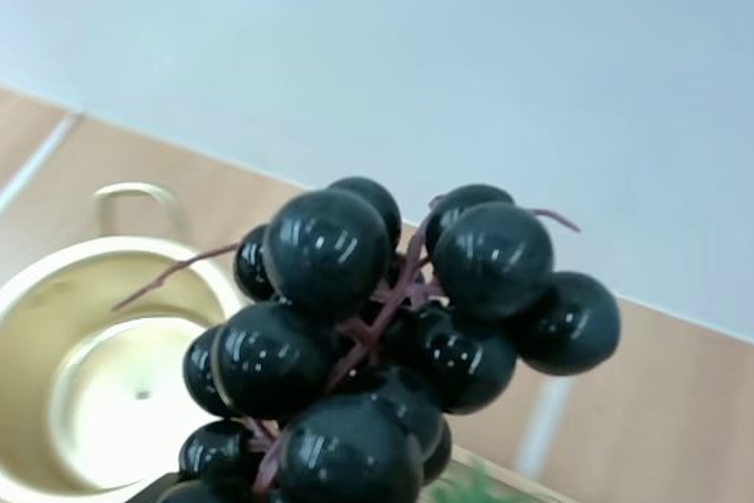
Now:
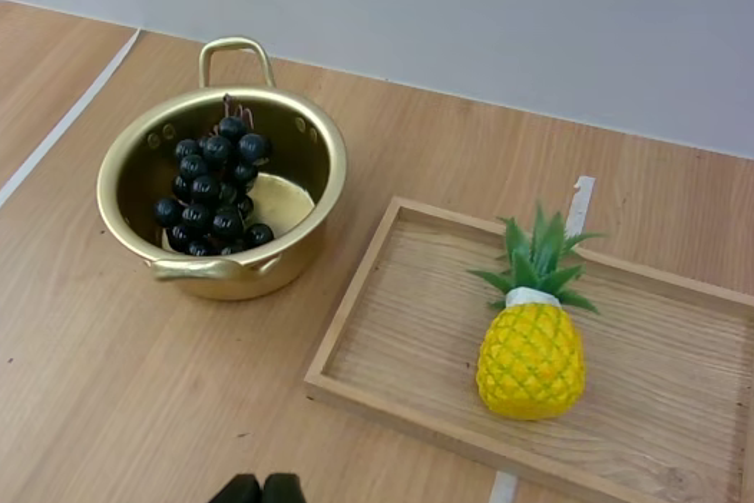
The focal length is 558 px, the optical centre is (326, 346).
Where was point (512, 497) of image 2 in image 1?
out of view
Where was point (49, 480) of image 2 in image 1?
out of view
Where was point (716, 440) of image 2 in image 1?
out of view
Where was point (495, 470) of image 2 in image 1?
out of view
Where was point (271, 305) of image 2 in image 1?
out of view
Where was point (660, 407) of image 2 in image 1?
out of view
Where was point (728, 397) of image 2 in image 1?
out of view
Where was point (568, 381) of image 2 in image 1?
out of view
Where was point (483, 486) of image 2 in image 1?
out of view
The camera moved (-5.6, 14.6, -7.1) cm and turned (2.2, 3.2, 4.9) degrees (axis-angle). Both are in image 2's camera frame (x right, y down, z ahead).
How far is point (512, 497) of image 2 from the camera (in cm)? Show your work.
Match in image 1: out of view, so can't triangulate
Depth by eye ≈ 32.1 cm
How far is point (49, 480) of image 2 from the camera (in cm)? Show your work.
Match in image 1: out of view, so can't triangulate
Depth by eye ≈ 34.4 cm
